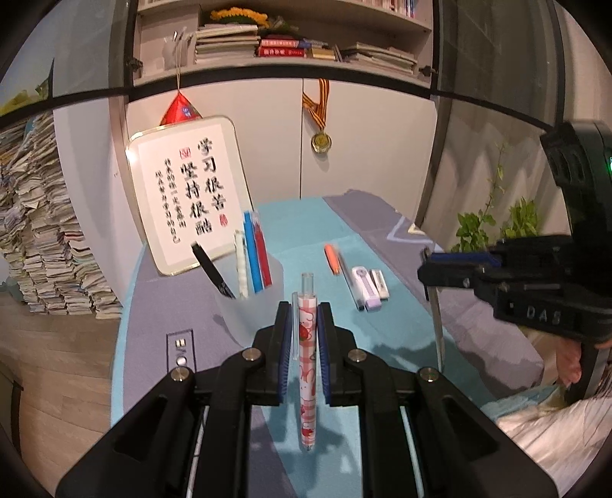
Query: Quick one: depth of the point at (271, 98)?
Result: 22 inches
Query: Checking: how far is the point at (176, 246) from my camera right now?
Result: 13 inches
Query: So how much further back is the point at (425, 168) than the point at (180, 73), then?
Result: 16 inches
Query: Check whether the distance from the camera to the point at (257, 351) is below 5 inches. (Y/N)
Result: Y
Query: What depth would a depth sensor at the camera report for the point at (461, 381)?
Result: 8 inches
